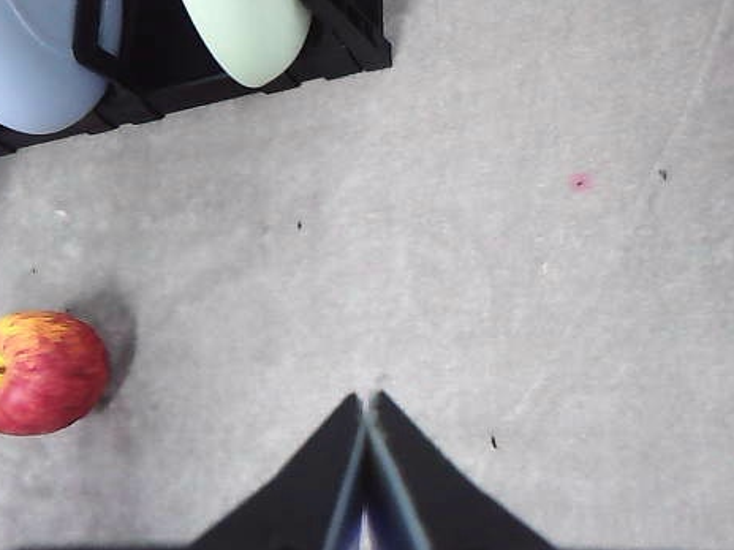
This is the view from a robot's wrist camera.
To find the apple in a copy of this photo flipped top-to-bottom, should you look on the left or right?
left

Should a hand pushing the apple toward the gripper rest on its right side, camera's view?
no

